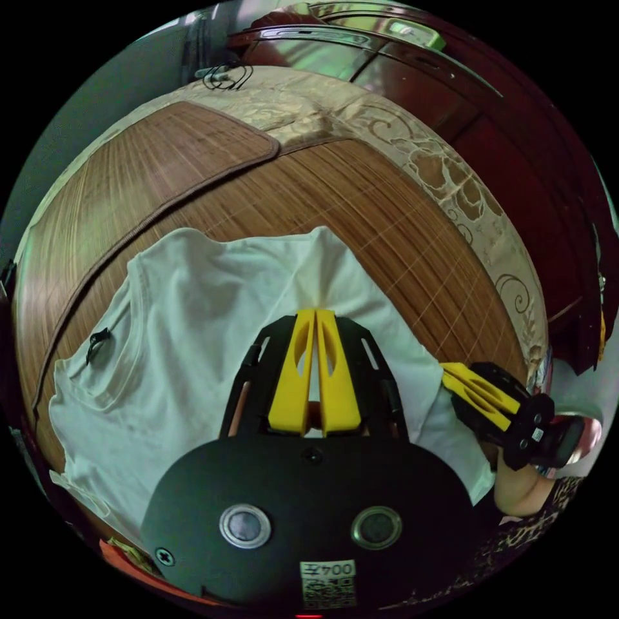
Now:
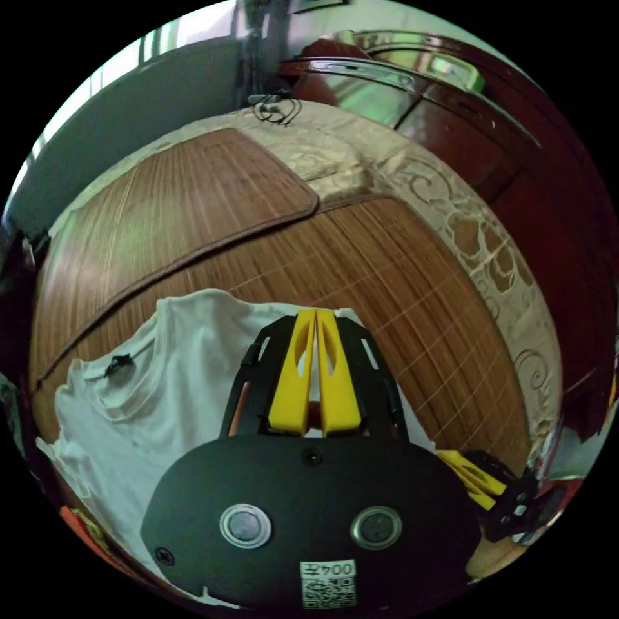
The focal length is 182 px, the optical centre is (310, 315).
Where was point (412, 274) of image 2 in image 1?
[383, 201]
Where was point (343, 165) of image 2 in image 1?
[301, 114]
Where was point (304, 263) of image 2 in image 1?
[273, 198]
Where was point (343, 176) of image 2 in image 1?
[301, 123]
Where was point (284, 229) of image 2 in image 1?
[248, 172]
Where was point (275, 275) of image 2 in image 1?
[245, 213]
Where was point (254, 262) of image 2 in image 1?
[222, 205]
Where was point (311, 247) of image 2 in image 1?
[278, 184]
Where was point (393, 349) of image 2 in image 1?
[375, 267]
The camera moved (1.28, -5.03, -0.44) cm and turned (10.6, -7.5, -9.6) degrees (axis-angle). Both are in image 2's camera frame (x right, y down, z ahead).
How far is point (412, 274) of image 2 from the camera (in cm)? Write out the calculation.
In image 1: (383, 201)
Lens distortion: too large to triangulate
Estimated depth ≈ 28.3 cm
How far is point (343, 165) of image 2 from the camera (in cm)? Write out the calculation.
In image 1: (301, 114)
Lens distortion: too large to triangulate
Estimated depth ≈ 37.2 cm
